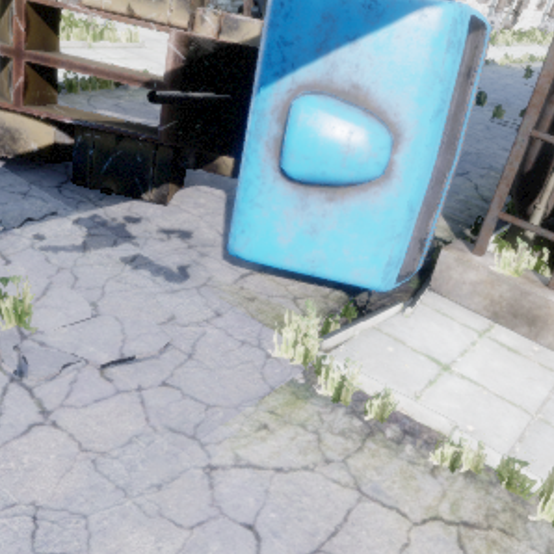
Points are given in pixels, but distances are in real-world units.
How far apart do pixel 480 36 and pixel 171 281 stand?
14.0ft

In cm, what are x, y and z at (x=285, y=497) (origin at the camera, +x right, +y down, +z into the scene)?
(7, 168, 439)

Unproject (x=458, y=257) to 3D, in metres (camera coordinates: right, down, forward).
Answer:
(2.27, -0.22, 7.33)

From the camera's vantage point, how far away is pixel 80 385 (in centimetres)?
513

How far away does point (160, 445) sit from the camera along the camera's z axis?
4670 millimetres

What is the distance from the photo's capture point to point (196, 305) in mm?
6496

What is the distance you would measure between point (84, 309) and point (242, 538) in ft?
9.84

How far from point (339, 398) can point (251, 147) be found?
258 cm

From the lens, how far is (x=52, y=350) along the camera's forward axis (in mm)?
5481

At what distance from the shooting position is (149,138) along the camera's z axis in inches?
320

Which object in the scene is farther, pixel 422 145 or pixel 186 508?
pixel 422 145

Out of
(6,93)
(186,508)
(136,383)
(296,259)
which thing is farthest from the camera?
(6,93)

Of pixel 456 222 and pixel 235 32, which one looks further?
pixel 456 222

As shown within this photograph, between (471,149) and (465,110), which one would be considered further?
(471,149)

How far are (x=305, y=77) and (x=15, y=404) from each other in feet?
12.5

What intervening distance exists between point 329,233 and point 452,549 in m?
3.16

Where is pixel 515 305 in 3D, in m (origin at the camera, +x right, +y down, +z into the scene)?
(2.89, 0.36, 7.01)

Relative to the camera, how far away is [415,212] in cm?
613

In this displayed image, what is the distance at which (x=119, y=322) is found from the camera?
5.92m

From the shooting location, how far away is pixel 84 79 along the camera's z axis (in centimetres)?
1273

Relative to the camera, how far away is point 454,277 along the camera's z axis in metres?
7.43

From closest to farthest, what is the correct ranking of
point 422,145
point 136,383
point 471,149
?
1. point 136,383
2. point 422,145
3. point 471,149

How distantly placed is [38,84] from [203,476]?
6.36m
